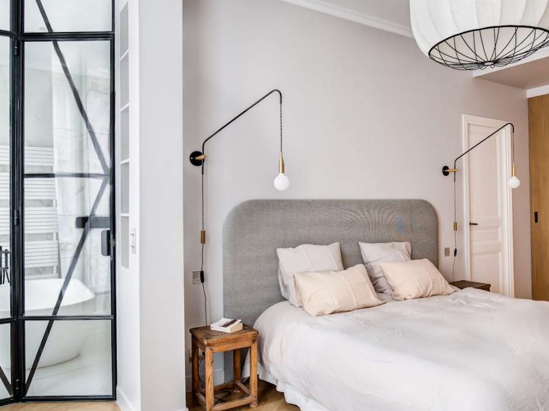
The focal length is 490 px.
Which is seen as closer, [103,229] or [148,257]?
[148,257]

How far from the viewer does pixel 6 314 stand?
10.3 ft

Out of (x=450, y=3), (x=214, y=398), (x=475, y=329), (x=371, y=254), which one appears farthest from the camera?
(x=371, y=254)

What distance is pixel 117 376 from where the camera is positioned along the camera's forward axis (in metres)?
3.14

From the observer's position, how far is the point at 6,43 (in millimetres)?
3134

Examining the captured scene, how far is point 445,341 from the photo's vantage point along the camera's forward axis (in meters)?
2.34

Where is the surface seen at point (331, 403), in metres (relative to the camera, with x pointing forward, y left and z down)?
(2.46, -0.29, 0.98)

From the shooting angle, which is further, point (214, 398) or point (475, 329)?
point (214, 398)

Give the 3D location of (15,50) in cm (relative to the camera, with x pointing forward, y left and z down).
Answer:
(314, 155, -94)

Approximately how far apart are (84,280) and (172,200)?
91cm

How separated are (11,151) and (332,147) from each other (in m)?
2.12

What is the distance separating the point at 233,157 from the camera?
11.0 feet

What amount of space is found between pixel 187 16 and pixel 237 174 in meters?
1.06

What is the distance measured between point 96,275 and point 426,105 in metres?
3.06

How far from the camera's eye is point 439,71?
446 cm

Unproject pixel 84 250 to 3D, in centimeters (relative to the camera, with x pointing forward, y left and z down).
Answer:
(318, 115, 27)

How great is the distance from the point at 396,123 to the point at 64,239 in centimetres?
269

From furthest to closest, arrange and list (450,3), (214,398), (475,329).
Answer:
(214,398) → (475,329) → (450,3)

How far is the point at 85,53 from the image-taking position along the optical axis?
10.4ft

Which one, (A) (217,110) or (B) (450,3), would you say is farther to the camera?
(A) (217,110)

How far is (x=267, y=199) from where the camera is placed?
3453mm

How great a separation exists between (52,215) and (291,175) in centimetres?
155

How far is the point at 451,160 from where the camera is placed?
456 centimetres
